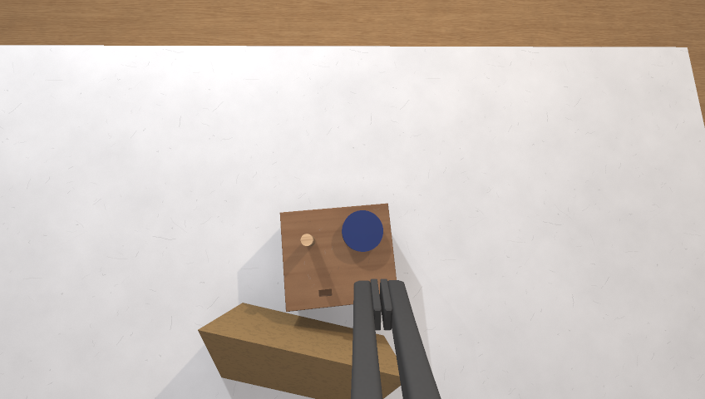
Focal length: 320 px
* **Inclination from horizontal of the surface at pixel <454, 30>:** 0°
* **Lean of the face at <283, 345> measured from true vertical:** 1°
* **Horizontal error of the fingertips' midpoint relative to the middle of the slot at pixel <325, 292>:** 2.9 centimeters
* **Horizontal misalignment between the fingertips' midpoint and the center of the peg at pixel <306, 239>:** 3.9 centimeters
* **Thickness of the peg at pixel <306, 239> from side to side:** 0.8 centimeters
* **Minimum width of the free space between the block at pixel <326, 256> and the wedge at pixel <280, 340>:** 1.2 centimeters
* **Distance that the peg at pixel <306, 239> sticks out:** 3.6 centimeters
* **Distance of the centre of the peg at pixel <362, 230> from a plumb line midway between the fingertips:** 2.8 centimeters
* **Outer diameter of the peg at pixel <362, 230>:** 3.2 centimeters
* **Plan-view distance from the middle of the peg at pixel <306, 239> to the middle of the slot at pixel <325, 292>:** 4.2 centimeters
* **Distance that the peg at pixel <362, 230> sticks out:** 1.0 centimeters
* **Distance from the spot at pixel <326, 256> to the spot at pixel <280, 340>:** 6.8 centimeters
